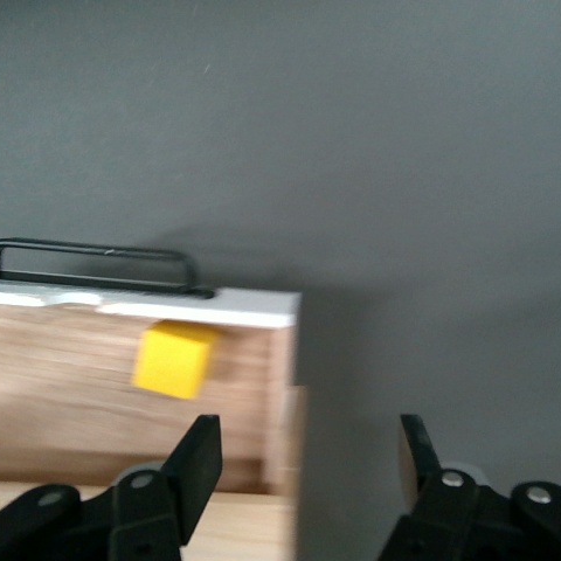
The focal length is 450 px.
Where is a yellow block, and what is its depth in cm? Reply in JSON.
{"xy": [177, 347], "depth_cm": 35.5}
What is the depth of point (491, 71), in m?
0.47
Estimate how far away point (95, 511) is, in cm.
11.0
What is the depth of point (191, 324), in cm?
38.3
